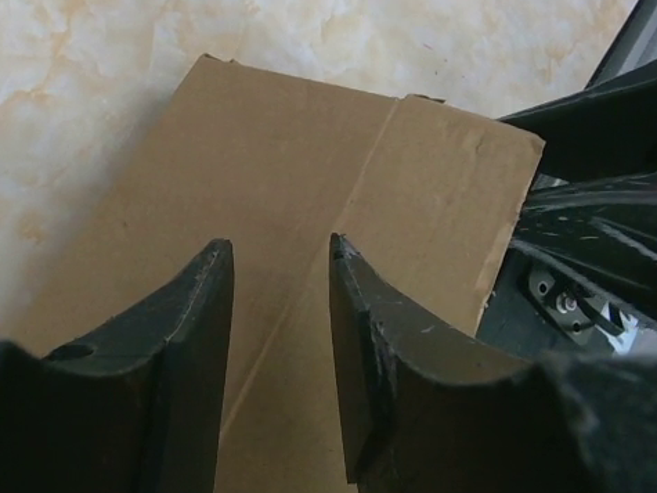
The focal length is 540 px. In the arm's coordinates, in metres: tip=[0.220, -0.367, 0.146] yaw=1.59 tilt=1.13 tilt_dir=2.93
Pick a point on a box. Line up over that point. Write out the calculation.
Box: at (270, 161)
Going straight down, the gripper lands at: (166, 272)
Offset right in the image ≈ 0.016 m
Offset up in the image ≈ 0.037 m
Image right, in the arm's axes = (cos(yaw), sin(yaw)) = (cos(1.59), sin(1.59)) = (-0.019, 1.000)
Image up, in the arm's axes = (-sin(yaw), cos(yaw)) = (-1.000, -0.019)
Move = offset right · image right + offset up · image up = 0.016 · (-0.019, 1.000) + 0.037 · (-1.000, -0.019) = (-0.037, 0.015) m
New position = tip + move = (0.220, -0.367) + (-0.037, 0.015) = (0.183, -0.352) m
Length of the move = √((-0.037)² + 0.015²) = 0.040 m
Lined up before moving (within 0.02 m)? 0.040 ≥ 0.02, so no
